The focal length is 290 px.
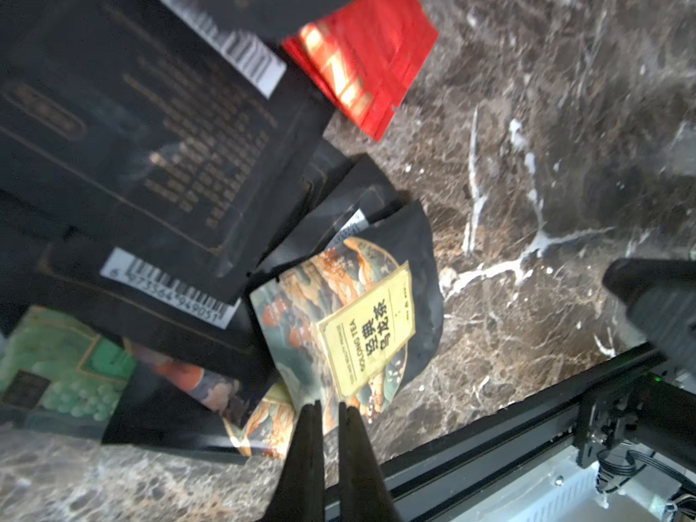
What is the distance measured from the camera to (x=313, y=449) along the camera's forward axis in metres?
0.07

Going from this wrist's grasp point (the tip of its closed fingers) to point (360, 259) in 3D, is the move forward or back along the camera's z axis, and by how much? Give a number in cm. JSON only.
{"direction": "forward", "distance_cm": 1.7}

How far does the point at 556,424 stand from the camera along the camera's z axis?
259 millimetres

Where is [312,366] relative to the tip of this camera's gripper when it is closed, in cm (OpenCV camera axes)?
(-0.9, -1.4, 0.6)

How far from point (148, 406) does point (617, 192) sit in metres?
0.33

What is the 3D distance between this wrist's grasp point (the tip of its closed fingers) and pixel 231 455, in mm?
58

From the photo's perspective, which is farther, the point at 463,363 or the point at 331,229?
the point at 463,363

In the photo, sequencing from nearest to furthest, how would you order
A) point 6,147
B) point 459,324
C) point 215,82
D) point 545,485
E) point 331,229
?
point 6,147, point 215,82, point 331,229, point 459,324, point 545,485

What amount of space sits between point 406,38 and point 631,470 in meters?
0.48

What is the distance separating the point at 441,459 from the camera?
19.1 cm

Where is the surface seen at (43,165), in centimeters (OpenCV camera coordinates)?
(-6.8, -2.0, 6.3)

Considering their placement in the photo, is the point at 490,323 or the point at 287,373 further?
the point at 490,323

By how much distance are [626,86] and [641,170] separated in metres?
0.07

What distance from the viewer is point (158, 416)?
0.322 ft

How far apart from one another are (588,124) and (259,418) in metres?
0.26

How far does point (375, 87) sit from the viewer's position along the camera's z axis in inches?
4.30

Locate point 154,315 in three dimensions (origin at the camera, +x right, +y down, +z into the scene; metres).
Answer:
(-0.053, 0.014, 0.078)

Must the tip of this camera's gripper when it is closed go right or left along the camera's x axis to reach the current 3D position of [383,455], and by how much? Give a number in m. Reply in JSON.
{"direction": "right", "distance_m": 0.023}

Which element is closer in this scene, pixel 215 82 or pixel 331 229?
pixel 215 82

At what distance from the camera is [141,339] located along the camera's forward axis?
78 mm

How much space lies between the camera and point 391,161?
0.13 m

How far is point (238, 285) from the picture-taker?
8.9 cm

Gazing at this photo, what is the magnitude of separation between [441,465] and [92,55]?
247mm

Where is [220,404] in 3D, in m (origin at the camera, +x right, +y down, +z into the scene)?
(-0.042, 0.044, 0.096)

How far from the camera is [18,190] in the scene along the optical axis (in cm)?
6.1

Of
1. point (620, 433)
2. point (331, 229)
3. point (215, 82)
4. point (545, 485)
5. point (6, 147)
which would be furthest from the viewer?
point (620, 433)

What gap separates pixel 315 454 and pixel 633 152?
31.1 centimetres
